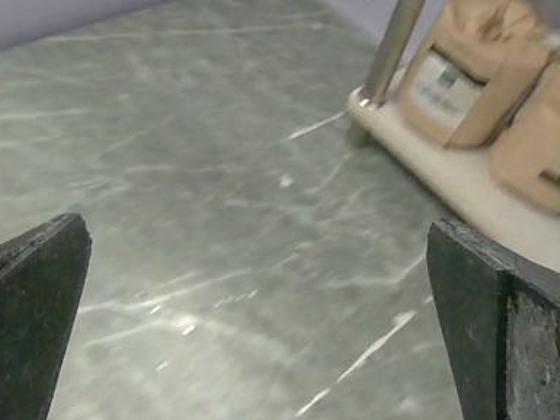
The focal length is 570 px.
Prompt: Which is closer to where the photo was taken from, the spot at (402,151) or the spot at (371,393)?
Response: The spot at (371,393)

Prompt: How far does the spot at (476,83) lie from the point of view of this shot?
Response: 19.6 in

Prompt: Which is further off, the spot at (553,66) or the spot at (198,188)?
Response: The spot at (198,188)

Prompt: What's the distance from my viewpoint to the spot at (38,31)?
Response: 26.0 in

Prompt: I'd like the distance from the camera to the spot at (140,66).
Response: 25.8 in

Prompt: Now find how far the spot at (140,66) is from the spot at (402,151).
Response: 12.5 in

